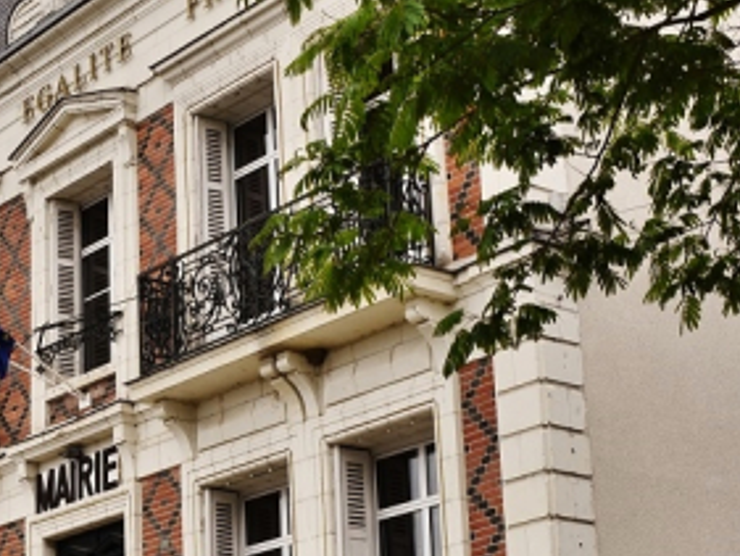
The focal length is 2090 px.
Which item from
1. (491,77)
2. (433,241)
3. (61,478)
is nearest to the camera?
(491,77)

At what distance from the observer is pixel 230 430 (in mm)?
14679

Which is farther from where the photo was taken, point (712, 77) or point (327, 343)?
point (327, 343)

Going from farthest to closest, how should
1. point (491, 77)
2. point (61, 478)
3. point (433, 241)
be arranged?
point (61, 478) > point (433, 241) > point (491, 77)

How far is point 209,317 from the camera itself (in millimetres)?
14633

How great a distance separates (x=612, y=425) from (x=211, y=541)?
3313 mm

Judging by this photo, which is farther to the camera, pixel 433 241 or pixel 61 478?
pixel 61 478

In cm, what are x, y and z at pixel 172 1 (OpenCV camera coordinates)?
(-151, -212, 1597)

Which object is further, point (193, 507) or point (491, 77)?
point (193, 507)

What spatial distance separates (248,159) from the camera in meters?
15.6

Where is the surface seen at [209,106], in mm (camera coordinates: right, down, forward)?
(-1188, -1266, 15419)

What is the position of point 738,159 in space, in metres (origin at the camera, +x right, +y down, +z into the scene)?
(1.52, -0.49, 8.69)

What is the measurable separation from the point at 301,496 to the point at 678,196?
5725mm

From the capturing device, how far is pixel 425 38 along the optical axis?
7.51 meters

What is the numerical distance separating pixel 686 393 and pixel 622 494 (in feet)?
3.10

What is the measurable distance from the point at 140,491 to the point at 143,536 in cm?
33

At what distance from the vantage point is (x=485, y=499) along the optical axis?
12825mm

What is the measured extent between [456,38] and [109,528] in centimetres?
915

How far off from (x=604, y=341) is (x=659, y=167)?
449 centimetres

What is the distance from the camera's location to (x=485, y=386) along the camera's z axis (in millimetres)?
12957

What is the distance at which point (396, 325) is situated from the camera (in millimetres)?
13531

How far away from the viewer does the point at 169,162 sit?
619 inches

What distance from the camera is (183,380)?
14.5 m
